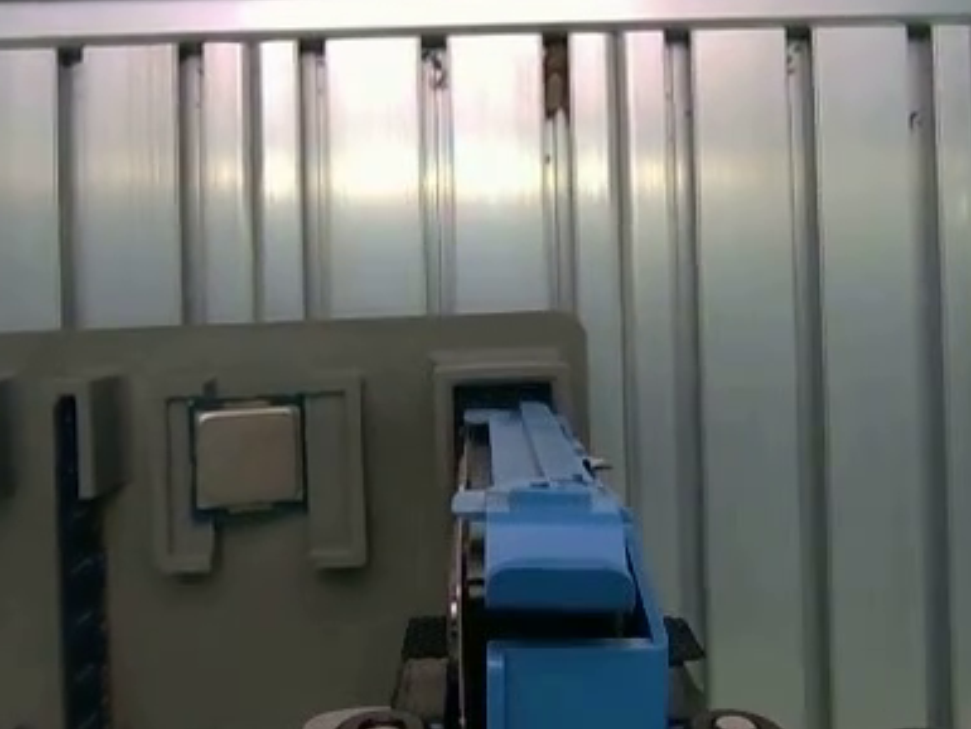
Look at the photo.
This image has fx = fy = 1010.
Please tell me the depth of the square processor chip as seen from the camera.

30.8 cm

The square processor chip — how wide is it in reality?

3.2 cm

